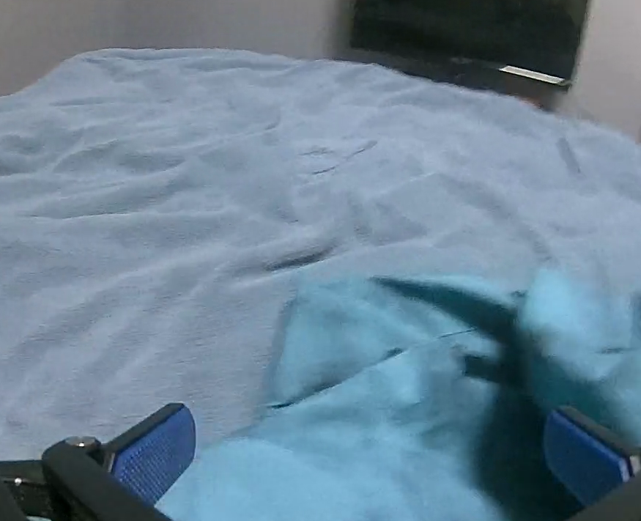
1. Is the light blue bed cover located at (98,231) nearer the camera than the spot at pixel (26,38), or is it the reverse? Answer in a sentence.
When the light blue bed cover located at (98,231) and the spot at pixel (26,38) are compared by distance to the camera, the closer is the light blue bed cover located at (98,231).
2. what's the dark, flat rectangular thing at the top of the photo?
it looks like a tv or monitor screen, cut off by the top edge.
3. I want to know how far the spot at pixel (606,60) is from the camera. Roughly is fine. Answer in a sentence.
The distance between the lens and the spot at pixel (606,60) is 1.60 m.
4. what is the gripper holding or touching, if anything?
it doesn't look like it's gripping anything, though its open fingers are right by some crumpled turquoise fabric.
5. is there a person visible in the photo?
no, there's nobody in view.
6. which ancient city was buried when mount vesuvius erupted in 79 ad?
pompeii was buried by that eruption, along with nearby towns like herculaneum.
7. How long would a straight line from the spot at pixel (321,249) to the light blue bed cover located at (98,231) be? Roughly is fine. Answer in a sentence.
The 3D distance between the spot at pixel (321,249) and the light blue bed cover located at (98,231) comes to 0.19 m.
